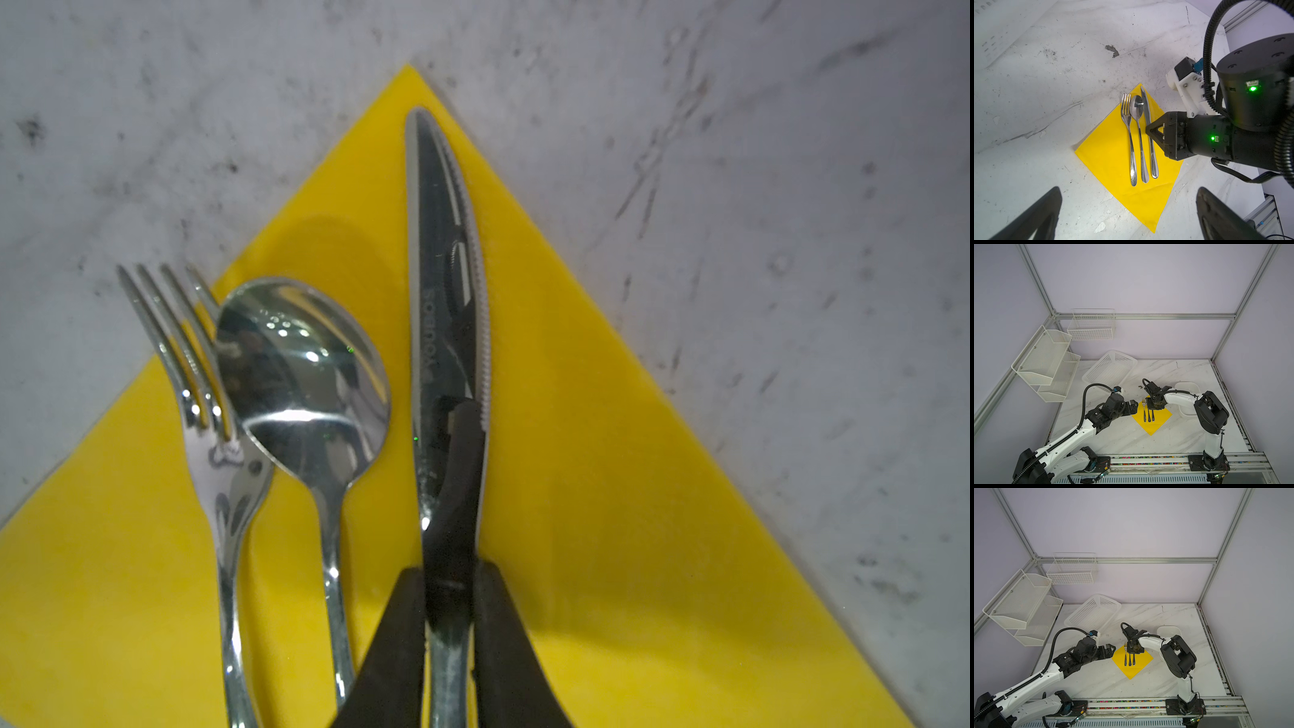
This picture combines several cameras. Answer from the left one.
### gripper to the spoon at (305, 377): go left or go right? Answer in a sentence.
To grasp the spoon at (305, 377), the jaws have to slide left.

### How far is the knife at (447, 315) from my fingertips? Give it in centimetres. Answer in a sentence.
Measured at the fingertips, my distance to the knife at (447, 315) is 5.9 centimetres.

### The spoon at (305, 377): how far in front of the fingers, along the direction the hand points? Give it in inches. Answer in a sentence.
The approach-axis offset between the TCP and the spoon at (305, 377) is 0.3 inches.

